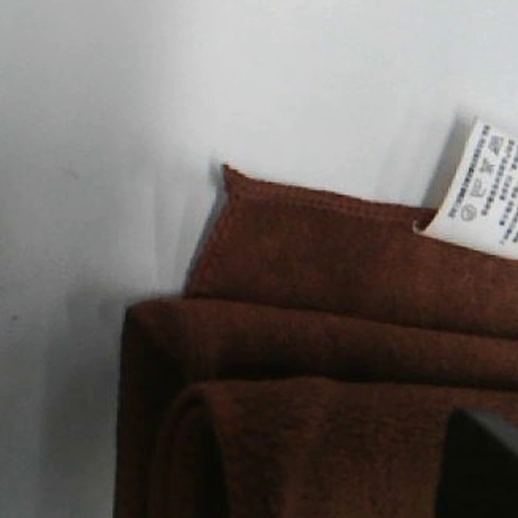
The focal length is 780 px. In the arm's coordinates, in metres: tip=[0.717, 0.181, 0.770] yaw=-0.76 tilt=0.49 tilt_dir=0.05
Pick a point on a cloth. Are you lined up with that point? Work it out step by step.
Cloth: at (292, 392)
Where the gripper would land: (115, 412)
Offset right in the image ~ 0.024 m
Offset up in the image ~ 0.009 m
Image right, in the arm's axes = (cos(yaw), sin(yaw)) = (cos(-0.76), sin(-0.76)) = (0.725, -0.689)
Image up, in the arm's axes = (-sin(yaw), cos(yaw)) = (0.689, 0.725)
Move = offset right * image right + offset up * image up = 0.024 * (0.725, -0.689) + 0.009 * (0.689, 0.725) = (0.024, -0.010) m
Goal = tip + move = (0.717, 0.181) + (0.024, -0.010) = (0.741, 0.171) m
Length of the move = sqrt(0.024**2 + (-0.010)**2) = 0.026 m
Lined up (within 0.02 m)? 0.026 >= 0.02, so no
